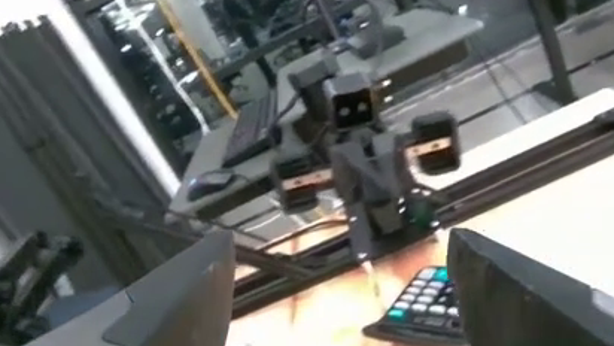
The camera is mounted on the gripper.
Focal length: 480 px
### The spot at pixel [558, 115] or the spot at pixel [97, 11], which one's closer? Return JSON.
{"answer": "spot at pixel [558, 115]"}

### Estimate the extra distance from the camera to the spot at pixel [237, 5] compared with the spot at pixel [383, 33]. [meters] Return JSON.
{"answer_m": 2.12}

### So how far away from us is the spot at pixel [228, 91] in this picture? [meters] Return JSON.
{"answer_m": 3.47}

